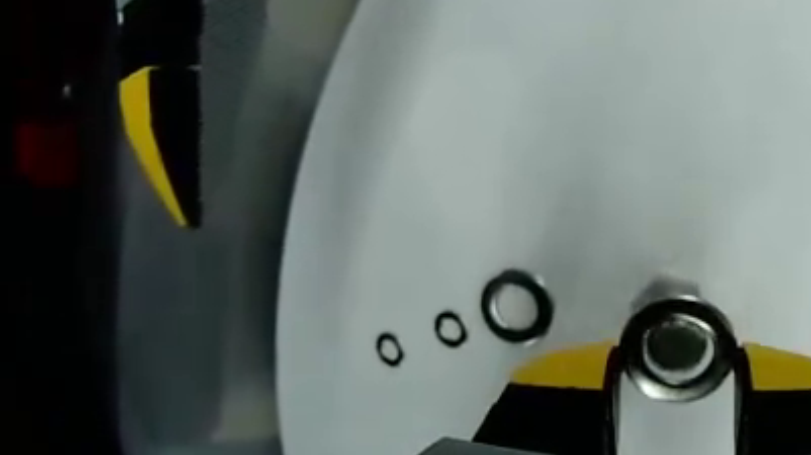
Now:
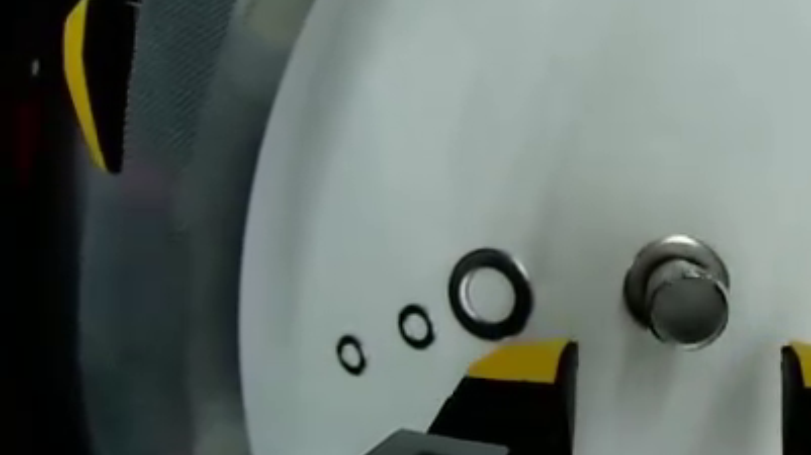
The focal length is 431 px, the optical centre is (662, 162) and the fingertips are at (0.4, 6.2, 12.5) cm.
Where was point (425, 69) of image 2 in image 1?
[459, 104]
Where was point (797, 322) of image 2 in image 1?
[762, 327]
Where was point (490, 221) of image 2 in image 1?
[517, 244]
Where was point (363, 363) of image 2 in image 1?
[401, 357]
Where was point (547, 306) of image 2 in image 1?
[564, 318]
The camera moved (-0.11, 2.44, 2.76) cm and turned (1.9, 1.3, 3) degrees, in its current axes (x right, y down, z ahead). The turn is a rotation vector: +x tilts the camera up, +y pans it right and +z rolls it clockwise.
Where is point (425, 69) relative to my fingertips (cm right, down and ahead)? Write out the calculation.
In image 1: (459, 104)
Lens distortion: too large to triangulate
Depth ≈ 16.7 cm
Right of the camera ≈ -10.5 cm
Down from the camera ≈ -4.1 cm
Offset = (right, down, depth) − fingertips = (-10.5, -4.1, 16.7) − (0.4, 6.2, 12.5) = (-10.9, -10.3, 4.2) cm
Between the fingers? no
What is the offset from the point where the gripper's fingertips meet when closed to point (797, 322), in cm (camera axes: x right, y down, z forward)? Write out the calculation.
In image 1: (762, 327)
Lens distortion: too large to triangulate
Depth ≈ 15.0 cm
Right of the camera ≈ 5.1 cm
Down from the camera ≈ 6.1 cm
Offset = (right, down, depth) − fingertips = (5.1, 6.1, 15.0) − (0.4, 6.2, 12.5) = (4.7, -0.1, 2.5) cm
Between the fingers? no
